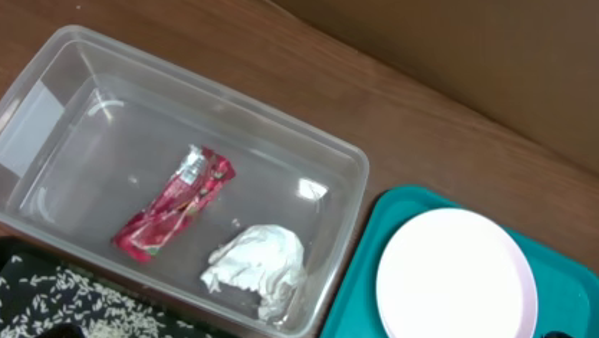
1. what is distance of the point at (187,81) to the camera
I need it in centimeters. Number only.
45.7
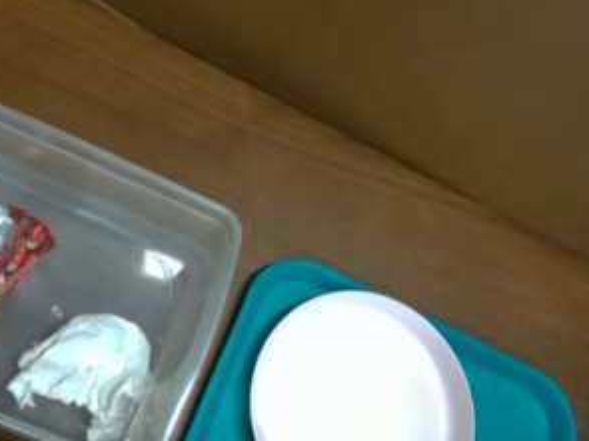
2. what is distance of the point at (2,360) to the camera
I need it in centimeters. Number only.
44.5
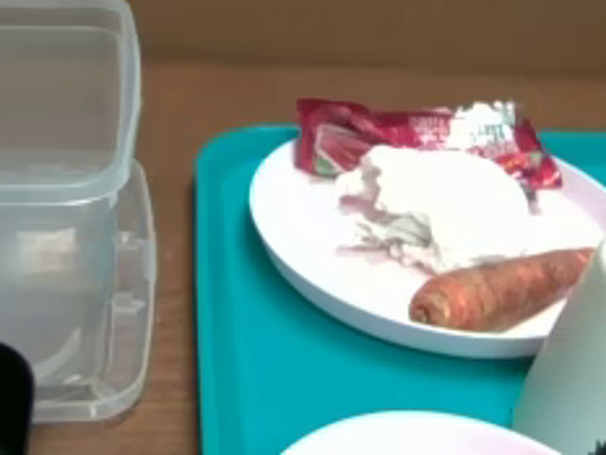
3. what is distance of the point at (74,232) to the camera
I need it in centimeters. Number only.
26.9
